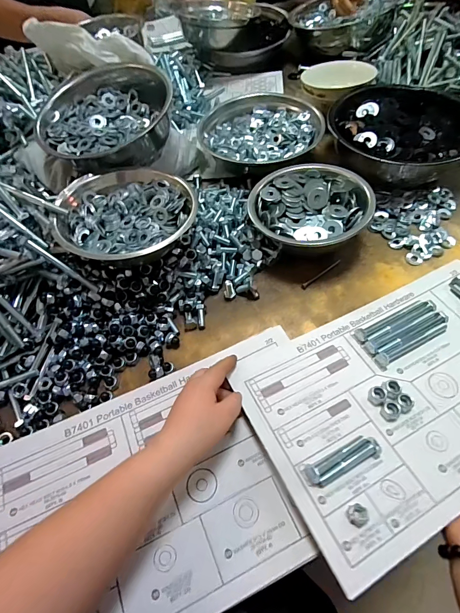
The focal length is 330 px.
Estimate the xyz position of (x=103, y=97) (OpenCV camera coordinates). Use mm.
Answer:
(-221, -365, 575)

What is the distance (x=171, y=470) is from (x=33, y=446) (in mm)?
194

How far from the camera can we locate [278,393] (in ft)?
1.22

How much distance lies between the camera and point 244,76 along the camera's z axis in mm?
824

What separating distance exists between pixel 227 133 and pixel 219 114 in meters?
0.04

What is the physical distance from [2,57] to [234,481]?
2.750 feet

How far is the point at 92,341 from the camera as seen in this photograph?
0.42 m

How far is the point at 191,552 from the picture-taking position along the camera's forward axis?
30.8 centimetres

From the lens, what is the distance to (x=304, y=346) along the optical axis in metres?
0.41

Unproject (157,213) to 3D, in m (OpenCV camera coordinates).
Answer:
(-0.100, -0.128, 0.455)

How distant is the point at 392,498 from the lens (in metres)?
0.31

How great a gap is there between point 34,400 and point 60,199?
0.873 feet

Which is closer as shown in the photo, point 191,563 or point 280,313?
point 191,563

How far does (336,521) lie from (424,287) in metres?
0.32

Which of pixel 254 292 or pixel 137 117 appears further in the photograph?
pixel 137 117

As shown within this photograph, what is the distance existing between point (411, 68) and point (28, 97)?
0.78m

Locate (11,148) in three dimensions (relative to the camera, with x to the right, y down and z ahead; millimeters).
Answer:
(-397, -287, 600)

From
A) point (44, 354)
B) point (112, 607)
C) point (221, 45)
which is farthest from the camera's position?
point (221, 45)

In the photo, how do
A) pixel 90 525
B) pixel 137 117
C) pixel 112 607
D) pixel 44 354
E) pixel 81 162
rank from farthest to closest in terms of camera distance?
pixel 137 117 → pixel 81 162 → pixel 44 354 → pixel 112 607 → pixel 90 525

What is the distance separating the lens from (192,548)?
0.31 metres

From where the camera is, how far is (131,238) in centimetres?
44.3

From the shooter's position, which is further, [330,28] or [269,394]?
[330,28]

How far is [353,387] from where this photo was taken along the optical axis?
0.38 m
